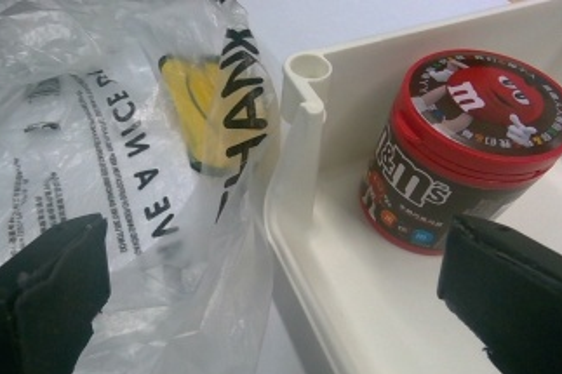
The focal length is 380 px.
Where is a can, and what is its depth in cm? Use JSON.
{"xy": [481, 129], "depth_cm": 13.5}
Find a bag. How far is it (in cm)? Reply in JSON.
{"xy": [66, 108], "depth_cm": 23.9}
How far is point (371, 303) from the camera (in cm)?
17.6
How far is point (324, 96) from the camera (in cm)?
15.5
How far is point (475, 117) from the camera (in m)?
0.138
